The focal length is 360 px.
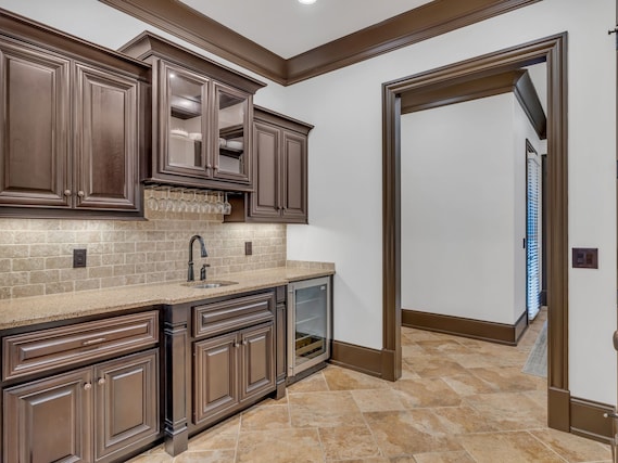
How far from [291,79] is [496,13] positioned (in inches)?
77.9

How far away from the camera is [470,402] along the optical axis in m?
2.79

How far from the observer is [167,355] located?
2.16m

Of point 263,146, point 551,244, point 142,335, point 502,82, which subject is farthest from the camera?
point 502,82

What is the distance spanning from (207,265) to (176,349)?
3.33 ft

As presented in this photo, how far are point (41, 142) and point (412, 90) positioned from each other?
2.72 metres

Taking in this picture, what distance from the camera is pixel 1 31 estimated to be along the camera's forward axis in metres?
1.78

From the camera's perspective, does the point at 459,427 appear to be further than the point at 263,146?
No

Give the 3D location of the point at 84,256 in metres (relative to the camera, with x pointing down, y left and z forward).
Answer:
(0.16, 1.44, 2.32)

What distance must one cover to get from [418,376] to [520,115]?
3371 mm

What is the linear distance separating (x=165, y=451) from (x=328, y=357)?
1748 millimetres

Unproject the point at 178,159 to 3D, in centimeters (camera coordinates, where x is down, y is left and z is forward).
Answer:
(-49, 89, 248)

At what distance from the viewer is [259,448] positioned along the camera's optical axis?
87.1 inches

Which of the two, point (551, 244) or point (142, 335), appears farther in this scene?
point (551, 244)

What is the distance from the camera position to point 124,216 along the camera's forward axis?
229cm

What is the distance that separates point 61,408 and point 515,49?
3541 millimetres

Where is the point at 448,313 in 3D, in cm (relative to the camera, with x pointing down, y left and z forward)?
(103, -174, 454)

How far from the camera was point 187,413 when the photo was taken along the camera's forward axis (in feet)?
7.29

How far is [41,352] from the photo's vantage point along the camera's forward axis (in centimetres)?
171

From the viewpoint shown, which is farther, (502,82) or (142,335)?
(502,82)

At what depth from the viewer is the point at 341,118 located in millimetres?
3526

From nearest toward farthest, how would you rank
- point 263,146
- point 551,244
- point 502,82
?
point 551,244 < point 263,146 < point 502,82

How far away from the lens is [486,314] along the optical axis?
14.0ft
